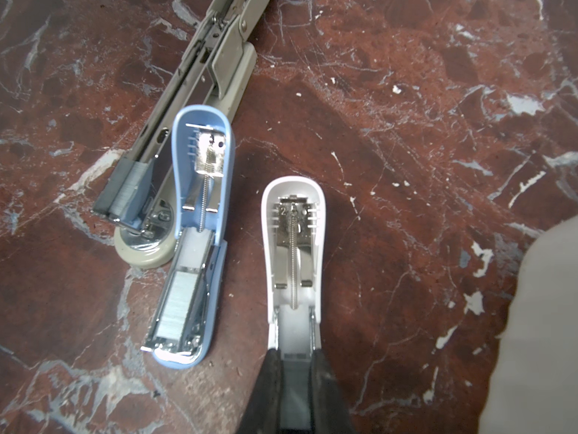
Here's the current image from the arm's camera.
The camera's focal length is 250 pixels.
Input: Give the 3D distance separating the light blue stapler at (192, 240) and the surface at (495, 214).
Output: It's about 6.3in.
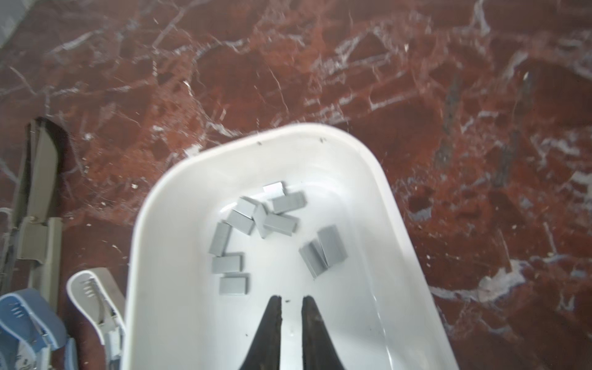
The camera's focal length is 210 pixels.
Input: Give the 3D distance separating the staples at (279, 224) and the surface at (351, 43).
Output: It's about 8.1in.
